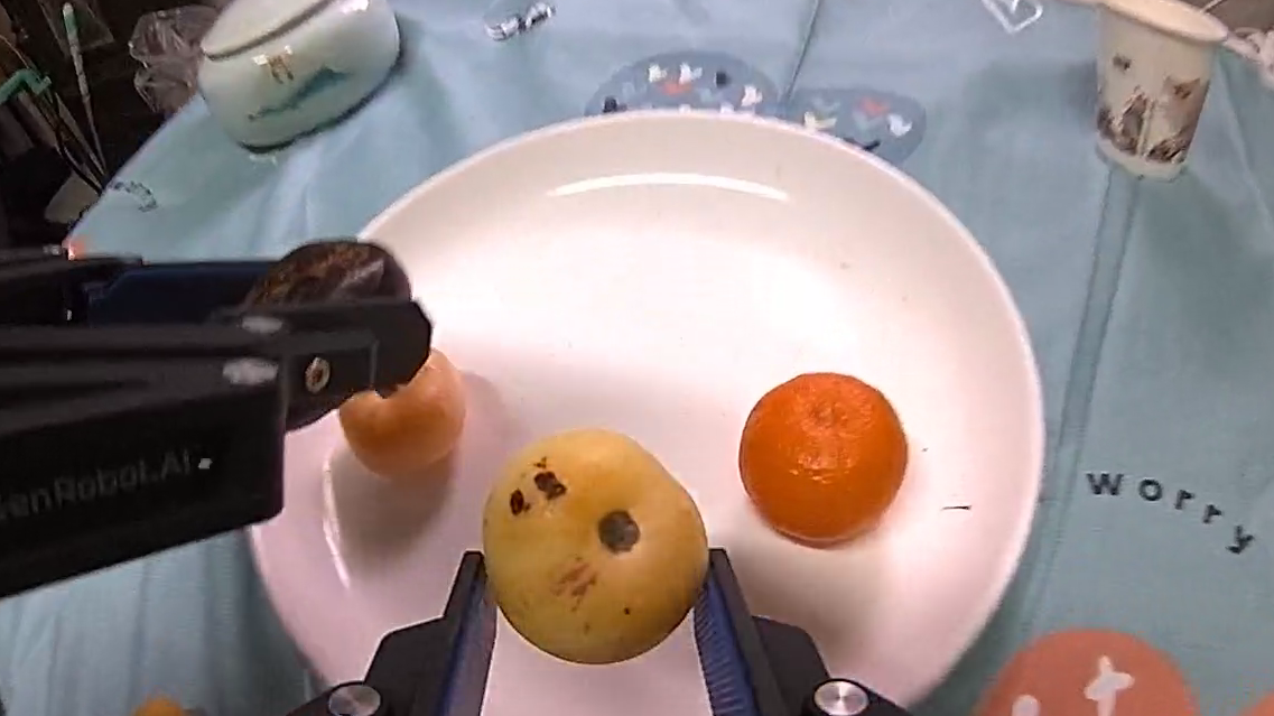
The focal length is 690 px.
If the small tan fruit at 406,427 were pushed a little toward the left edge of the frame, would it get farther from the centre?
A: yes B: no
A: yes
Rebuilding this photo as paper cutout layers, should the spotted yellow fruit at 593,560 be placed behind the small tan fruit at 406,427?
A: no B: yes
A: no
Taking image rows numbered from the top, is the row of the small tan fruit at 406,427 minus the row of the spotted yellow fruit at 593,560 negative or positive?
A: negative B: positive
A: negative
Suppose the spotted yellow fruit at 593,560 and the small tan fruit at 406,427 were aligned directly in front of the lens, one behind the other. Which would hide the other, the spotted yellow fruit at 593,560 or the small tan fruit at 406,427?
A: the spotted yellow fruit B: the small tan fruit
A: the spotted yellow fruit
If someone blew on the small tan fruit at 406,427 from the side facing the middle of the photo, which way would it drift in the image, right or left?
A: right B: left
B: left
